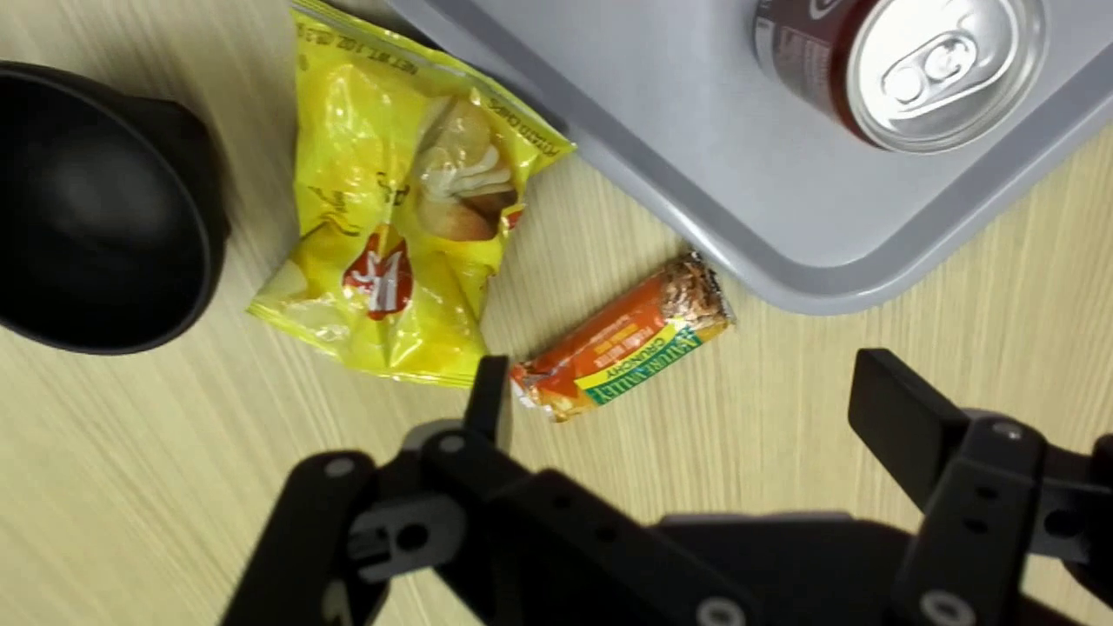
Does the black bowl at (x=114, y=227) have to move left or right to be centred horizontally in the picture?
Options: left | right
right

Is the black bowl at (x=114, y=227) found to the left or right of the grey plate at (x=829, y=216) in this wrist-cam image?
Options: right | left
left

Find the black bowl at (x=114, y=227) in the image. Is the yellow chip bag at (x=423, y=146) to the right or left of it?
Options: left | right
right

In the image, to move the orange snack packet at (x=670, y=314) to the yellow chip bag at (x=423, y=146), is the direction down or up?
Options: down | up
up

